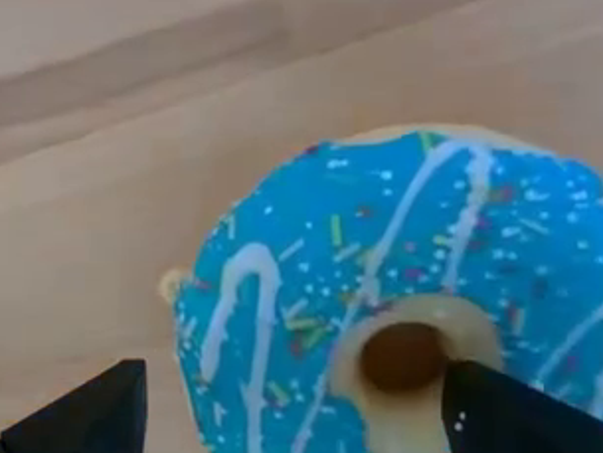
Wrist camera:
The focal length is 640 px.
**distance camera the blue donut at (431, 353)
(Unit: centimeters)
It may not be in the frame, in which case answer 'can't see it'.**
~12 cm

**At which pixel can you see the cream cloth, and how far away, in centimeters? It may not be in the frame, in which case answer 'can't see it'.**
can't see it

